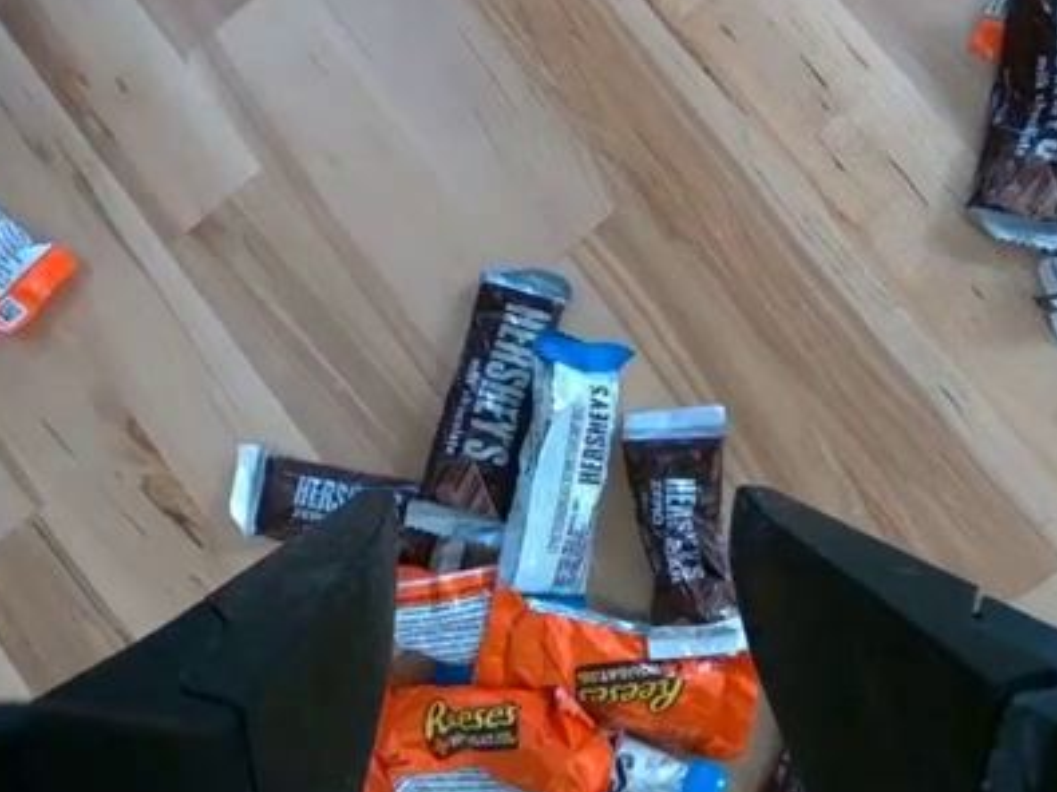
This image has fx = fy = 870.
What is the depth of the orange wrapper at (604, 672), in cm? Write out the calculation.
True span ≈ 8.4 cm
Opposite edges: (485, 640), (753, 713)
Span in the image = √((753 - 485)² + (713 - 640)²) = 278 px
Distance from the camera = focal length × true span / span in the image = 870 × 8.4 / 278 = 26.3 cm
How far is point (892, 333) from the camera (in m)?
0.270
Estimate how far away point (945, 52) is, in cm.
27.1
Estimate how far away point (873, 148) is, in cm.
27.2
